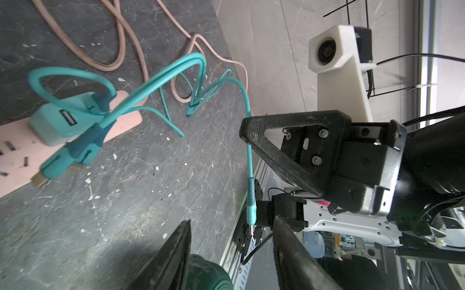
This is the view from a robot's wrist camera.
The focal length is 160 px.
- the small port near [63, 112] ahead of fingertips along the approach axis: 54 mm
- lateral and vertical gripper move to the small port near [63, 112]: Left 125 mm, up 50 mm
